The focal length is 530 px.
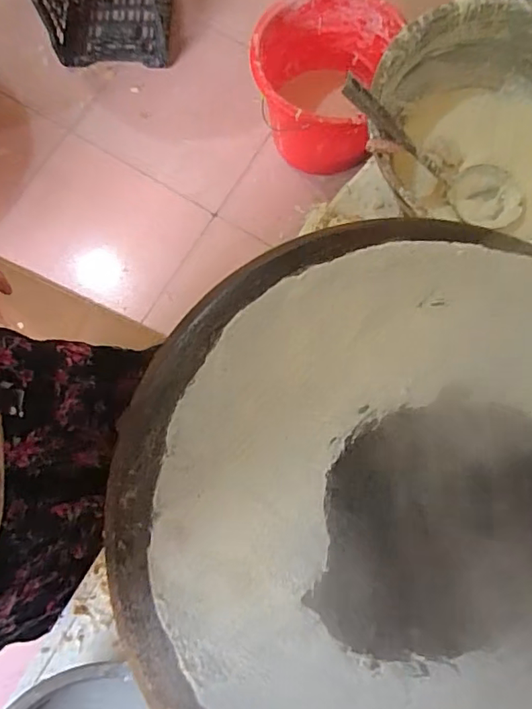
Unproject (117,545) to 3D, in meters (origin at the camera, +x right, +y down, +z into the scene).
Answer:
(-0.130, 0.167, 0.466)

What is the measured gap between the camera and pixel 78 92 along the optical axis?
151.6 cm

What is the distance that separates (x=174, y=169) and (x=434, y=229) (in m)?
1.12

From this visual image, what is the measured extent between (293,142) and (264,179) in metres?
0.14

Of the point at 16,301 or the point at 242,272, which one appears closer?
the point at 242,272

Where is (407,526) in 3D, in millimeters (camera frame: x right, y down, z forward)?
(120, 145, 449)

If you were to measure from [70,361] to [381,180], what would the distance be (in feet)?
1.88

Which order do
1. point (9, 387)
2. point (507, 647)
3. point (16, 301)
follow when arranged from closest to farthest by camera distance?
point (507, 647)
point (9, 387)
point (16, 301)

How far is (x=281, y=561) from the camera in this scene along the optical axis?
44.9cm

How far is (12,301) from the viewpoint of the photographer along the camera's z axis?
1374 millimetres

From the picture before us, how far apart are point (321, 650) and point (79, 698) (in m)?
0.43

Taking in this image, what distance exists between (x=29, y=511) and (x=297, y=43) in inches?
47.76

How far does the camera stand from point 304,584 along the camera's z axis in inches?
17.62

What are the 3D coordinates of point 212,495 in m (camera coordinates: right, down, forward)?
(-0.047, 0.123, 0.464)

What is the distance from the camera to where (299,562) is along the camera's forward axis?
17.72 inches

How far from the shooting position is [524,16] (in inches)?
29.89

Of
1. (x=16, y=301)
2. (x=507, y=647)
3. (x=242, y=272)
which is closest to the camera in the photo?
(x=507, y=647)

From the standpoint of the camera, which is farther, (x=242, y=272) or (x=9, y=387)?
(x=9, y=387)

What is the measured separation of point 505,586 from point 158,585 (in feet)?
0.94

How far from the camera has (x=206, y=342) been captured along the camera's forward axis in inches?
19.45

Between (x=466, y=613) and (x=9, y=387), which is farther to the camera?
(x=9, y=387)

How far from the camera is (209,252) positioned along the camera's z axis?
141.8 cm

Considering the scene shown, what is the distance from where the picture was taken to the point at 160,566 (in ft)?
1.50
